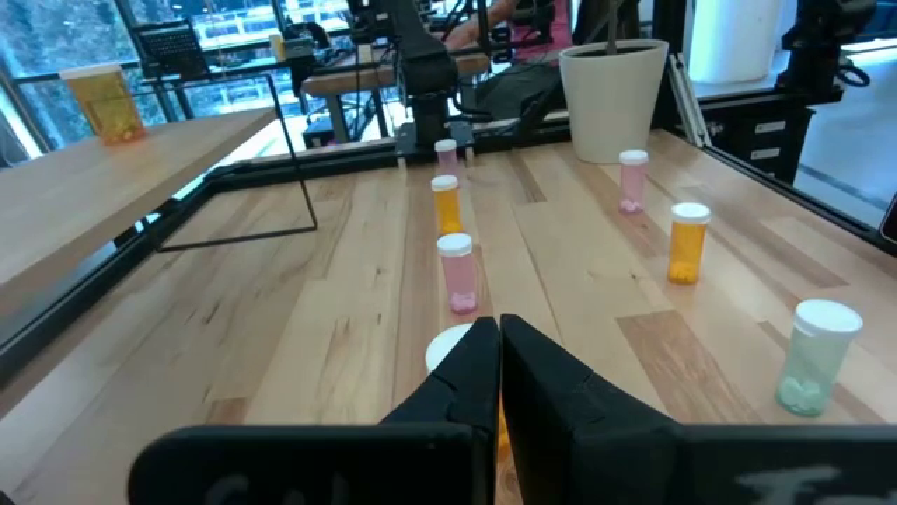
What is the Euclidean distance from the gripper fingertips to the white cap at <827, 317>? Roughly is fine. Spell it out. Two hundred ten millimetres
